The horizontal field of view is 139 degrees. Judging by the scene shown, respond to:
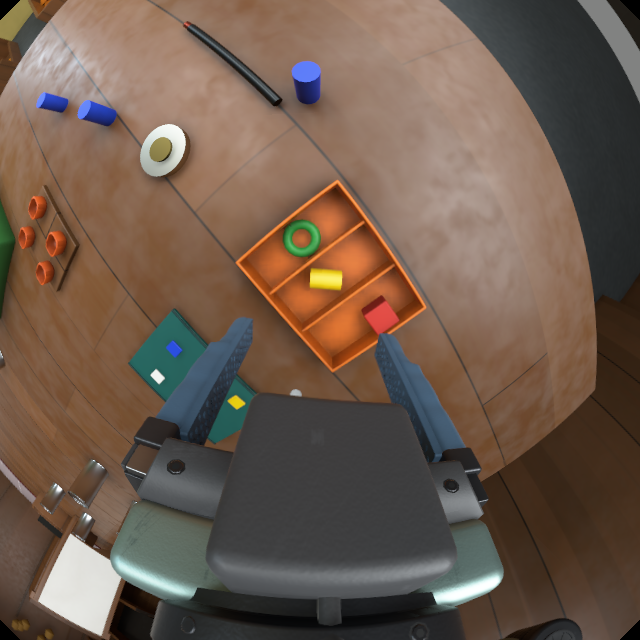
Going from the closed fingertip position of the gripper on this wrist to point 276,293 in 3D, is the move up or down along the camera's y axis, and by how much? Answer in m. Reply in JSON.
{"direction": "up", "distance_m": 0.039}

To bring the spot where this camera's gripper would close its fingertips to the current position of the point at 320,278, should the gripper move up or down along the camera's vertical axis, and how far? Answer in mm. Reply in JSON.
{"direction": "up", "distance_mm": 50}

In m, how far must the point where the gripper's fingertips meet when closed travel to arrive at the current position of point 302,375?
0.16

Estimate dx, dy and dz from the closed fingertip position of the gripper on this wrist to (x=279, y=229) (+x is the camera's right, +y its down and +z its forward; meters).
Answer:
(-0.035, -0.096, 0.067)

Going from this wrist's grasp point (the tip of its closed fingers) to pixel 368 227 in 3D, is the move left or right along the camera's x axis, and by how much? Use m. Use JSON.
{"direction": "right", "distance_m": 0.048}

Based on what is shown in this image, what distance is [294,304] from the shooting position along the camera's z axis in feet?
0.91

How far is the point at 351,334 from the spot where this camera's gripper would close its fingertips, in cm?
12.8

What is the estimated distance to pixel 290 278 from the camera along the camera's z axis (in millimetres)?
246

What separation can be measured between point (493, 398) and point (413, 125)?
386 mm

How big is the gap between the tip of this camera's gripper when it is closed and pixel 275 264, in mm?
122

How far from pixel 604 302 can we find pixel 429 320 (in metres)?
2.12

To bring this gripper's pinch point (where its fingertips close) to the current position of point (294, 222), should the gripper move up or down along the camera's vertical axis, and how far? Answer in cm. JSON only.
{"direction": "up", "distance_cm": 10.3}

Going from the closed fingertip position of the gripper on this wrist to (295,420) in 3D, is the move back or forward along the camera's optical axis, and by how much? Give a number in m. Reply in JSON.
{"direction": "back", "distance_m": 0.126}

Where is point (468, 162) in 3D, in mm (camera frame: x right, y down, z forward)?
(161, -170, 219)

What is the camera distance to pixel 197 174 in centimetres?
22.6

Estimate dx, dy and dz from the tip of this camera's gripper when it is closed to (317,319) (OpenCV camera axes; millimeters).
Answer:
(1, -12, 93)

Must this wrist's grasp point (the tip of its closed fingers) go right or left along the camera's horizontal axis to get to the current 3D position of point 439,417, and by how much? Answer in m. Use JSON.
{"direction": "right", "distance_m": 0.050}

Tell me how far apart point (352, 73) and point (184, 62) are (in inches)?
7.63

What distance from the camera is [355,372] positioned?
0.31m

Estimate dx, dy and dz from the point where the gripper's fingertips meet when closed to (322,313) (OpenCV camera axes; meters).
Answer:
(0.005, -0.018, 0.096)
